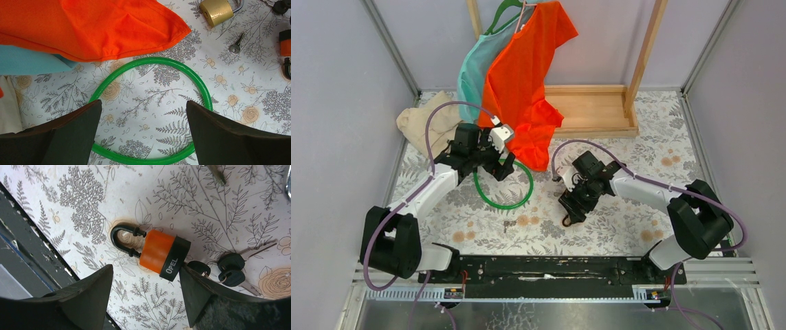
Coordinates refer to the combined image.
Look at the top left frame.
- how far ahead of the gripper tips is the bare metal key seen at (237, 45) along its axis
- 139 millimetres from the fingertips.
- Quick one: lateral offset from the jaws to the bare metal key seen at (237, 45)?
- For the bare metal key seen at (237, 45): 164 millimetres right.
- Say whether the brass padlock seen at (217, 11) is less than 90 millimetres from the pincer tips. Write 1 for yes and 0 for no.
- 0
